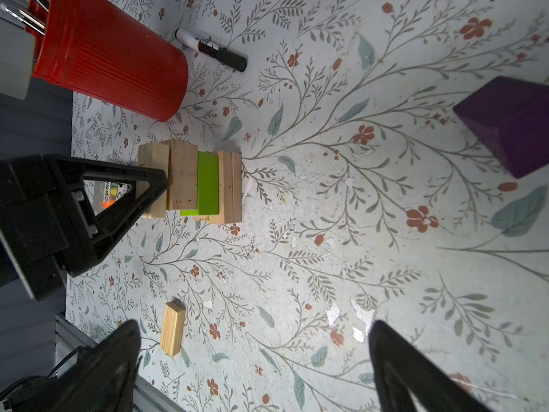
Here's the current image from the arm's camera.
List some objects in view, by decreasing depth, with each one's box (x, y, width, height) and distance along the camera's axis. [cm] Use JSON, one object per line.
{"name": "black and white marker", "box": [175, 29, 72, 43], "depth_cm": 27.1}
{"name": "red cup", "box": [26, 0, 162, 121], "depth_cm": 24.5}
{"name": "green block", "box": [180, 151, 39, 65], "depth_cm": 23.9}

